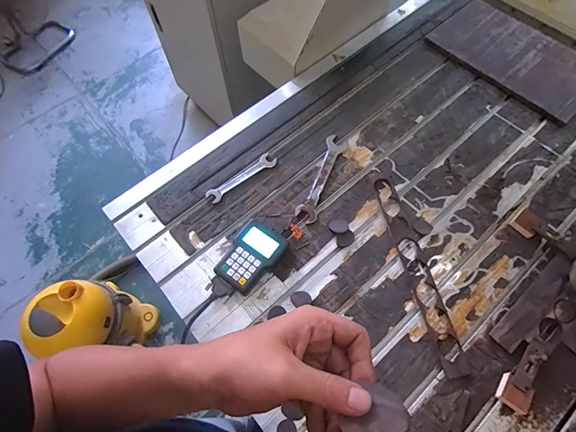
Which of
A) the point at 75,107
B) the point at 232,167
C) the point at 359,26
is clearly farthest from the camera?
the point at 75,107

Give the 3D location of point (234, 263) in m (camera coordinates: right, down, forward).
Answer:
(-0.113, 0.099, 0.737)

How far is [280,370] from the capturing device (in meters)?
0.22

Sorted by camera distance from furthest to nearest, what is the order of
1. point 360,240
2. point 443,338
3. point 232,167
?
point 232,167, point 360,240, point 443,338

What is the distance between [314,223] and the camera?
0.81 meters

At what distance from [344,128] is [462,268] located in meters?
0.44

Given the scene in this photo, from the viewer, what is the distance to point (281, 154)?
2.927 feet

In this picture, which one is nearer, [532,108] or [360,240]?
[360,240]

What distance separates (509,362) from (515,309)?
0.353 feet

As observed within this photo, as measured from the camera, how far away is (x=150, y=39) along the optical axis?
2.19 metres

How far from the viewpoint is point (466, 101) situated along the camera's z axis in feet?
3.12

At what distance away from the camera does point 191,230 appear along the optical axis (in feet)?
2.66

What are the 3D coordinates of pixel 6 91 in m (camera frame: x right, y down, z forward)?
(-1.711, -0.758, 2.132)

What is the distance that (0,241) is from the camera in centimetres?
167.0

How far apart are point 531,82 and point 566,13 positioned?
40.1 cm

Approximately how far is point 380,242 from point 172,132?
1.45m

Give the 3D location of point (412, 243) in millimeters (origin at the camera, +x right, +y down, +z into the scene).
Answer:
(278, 61, 783)

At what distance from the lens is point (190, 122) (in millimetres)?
1939

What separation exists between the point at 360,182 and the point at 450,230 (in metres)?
0.23

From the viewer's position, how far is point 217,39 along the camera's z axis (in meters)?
1.28

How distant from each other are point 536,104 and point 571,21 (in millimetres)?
385

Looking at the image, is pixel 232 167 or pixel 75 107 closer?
pixel 232 167
